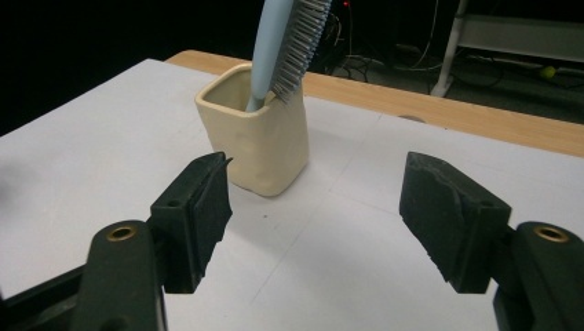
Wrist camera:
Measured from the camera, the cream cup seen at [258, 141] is 25.6 centimetres away.
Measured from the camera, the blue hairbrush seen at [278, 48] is 22.1 centimetres away.
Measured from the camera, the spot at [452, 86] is 161.9 centimetres away.
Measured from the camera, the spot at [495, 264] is 7.2 centimetres away.
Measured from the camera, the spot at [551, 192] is 27.8 centimetres away.
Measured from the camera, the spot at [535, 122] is 37.9 centimetres away.
